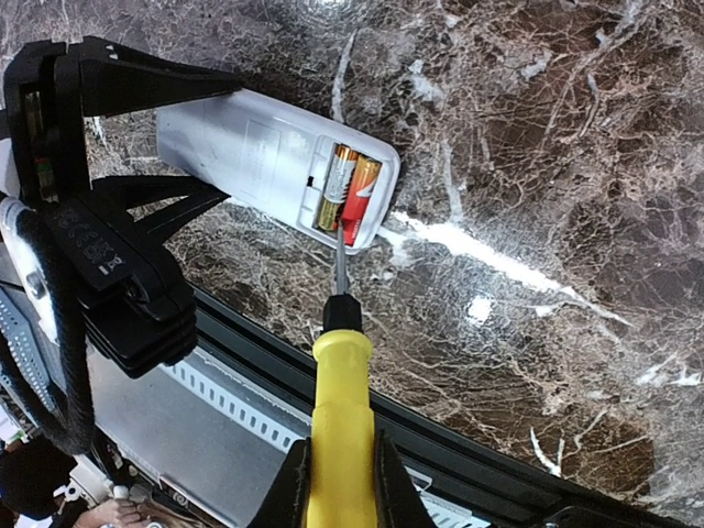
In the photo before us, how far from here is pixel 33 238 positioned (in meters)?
0.068

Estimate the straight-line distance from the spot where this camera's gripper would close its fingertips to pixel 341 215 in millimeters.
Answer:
102

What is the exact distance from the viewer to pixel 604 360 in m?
0.156

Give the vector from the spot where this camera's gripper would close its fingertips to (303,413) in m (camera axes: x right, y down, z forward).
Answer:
(-0.029, 0.057, 0.169)

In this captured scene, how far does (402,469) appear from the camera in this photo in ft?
0.240

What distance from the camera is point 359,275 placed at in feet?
0.632

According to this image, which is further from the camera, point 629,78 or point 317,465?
point 629,78

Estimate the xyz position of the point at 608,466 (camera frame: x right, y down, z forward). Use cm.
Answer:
(17.5, 13.3, 18.0)

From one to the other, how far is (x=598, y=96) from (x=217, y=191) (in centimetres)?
18.1

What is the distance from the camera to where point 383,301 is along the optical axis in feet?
0.636

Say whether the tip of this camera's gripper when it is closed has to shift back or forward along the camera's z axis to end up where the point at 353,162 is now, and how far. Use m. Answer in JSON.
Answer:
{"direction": "forward", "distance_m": 0.054}

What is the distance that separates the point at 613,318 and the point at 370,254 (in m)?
0.125

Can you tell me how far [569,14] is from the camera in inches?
4.09

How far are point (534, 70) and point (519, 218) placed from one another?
6.2cm

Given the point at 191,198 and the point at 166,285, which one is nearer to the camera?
the point at 166,285

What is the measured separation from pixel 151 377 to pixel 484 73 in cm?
37.9

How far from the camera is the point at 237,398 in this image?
28.6 cm

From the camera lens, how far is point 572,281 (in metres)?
0.149

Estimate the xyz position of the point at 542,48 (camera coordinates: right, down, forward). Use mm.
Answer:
(77, -83, 115)

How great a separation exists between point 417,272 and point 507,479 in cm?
17.0

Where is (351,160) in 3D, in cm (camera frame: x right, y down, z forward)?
(0.4, -4.2, 14.8)

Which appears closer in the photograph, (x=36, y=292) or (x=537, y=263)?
(x=36, y=292)

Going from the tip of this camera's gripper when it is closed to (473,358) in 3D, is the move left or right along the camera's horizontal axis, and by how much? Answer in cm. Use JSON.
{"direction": "right", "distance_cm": 6.9}

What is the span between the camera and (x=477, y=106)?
0.135 m

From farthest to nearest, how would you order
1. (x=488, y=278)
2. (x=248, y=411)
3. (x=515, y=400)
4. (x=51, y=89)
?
(x=248, y=411), (x=515, y=400), (x=488, y=278), (x=51, y=89)

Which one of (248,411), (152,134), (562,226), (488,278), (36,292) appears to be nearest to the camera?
(36,292)
